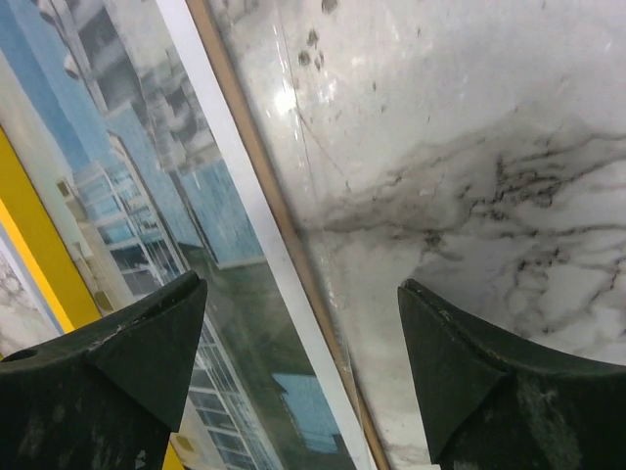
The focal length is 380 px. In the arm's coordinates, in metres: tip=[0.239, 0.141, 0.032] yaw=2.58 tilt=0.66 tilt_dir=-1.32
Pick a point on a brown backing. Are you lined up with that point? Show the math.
Brown backing: at (209, 34)
Where the gripper would land if lowered vertically: (326, 265)
Gap right in the picture: about -0.046 m
Gap up in the picture: about 0.090 m
Picture right, in the arm's axes = (cos(yaw), sin(yaw)) = (cos(2.58), sin(2.58)) = (-0.846, 0.533)
Picture up, in the arm's axes = (-sin(yaw), cos(yaw)) = (-0.533, -0.846)
Move = gap right * picture right + gap up * picture up = -0.046 * (-0.846, 0.533) + 0.090 * (-0.533, -0.846) = (-0.009, -0.101) m
Target = tip + move = (0.239, 0.141) + (-0.009, -0.101) = (0.230, 0.040) m
Length of the move = sqrt((-0.009)^2 + (-0.101)^2) = 0.101 m
Lined up (within 0.02 m)? 0.101 >= 0.02, so no
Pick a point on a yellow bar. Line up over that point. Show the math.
Yellow bar: at (24, 219)
Where the gripper would land if lowered vertically: (326, 265)
Gap right in the picture: about -0.211 m
Gap up in the picture: about -0.009 m (measured in the arm's xy plane; from this camera angle, the point appears above the landing spot)
Picture right, in the arm's axes = (cos(yaw), sin(yaw)) = (cos(2.58), sin(2.58)) = (-0.846, 0.533)
Picture up, in the arm's axes = (-sin(yaw), cos(yaw)) = (-0.533, -0.846)
Move = gap right * picture right + gap up * picture up = -0.211 * (-0.846, 0.533) + (-0.009) * (-0.533, -0.846) = (0.183, -0.105) m
Target = tip + move = (0.239, 0.141) + (0.183, -0.105) = (0.422, 0.036) m
Length of the move = sqrt(0.183^2 + (-0.105)^2) = 0.211 m
Lined up before the move (within 0.02 m)? 0.211 >= 0.02, so no
